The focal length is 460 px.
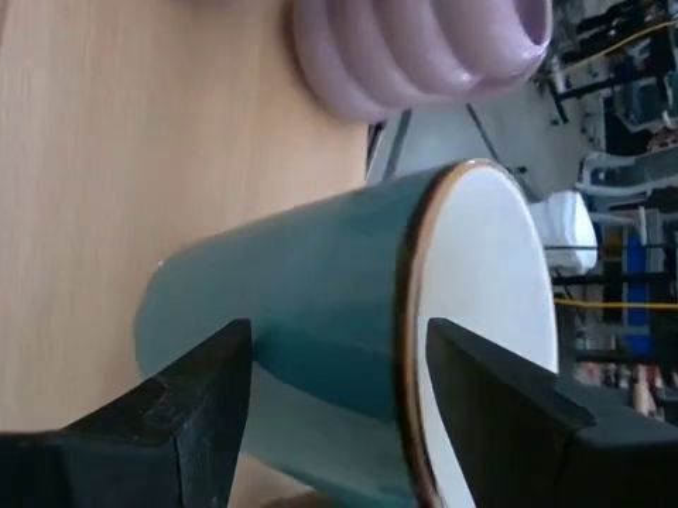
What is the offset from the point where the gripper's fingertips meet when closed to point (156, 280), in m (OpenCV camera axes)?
(-0.069, -0.009, 0.053)

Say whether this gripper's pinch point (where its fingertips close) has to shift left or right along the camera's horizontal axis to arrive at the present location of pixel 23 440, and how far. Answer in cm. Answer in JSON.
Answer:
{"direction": "left", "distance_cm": 2.5}

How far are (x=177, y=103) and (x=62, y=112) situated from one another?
4.7 cm

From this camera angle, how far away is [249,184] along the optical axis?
0.687ft

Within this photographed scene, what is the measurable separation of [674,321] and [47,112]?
9.091ft

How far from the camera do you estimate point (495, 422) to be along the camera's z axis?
0.257 ft

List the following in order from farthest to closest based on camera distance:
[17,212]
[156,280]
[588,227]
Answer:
[588,227], [156,280], [17,212]

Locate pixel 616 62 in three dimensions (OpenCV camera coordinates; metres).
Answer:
(2.292, -1.589, 3.956)

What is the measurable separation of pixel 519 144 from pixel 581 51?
1.14 meters

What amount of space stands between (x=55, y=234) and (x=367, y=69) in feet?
0.50

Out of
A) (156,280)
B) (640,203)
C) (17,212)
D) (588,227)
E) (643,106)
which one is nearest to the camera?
(17,212)

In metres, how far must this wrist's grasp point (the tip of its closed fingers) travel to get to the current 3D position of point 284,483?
0.14

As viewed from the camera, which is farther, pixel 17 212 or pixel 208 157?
pixel 208 157

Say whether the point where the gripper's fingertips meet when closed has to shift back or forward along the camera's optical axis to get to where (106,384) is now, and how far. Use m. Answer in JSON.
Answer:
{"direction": "forward", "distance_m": 0.042}

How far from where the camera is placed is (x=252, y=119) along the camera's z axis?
0.701 ft

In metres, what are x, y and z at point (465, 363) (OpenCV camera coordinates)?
(0.023, 0.020, 0.087)

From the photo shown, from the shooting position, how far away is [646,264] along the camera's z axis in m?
2.67

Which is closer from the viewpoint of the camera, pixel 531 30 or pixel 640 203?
pixel 531 30

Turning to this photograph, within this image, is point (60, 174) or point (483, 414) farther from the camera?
point (60, 174)

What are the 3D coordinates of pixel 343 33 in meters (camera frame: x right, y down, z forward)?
(0.002, -0.103, 0.213)

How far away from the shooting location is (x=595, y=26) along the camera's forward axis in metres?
3.85

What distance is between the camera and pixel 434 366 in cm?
10.3

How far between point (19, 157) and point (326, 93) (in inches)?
5.85

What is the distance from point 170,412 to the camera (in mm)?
60

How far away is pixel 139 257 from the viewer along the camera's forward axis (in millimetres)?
164

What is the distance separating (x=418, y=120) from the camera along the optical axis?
242.2 cm
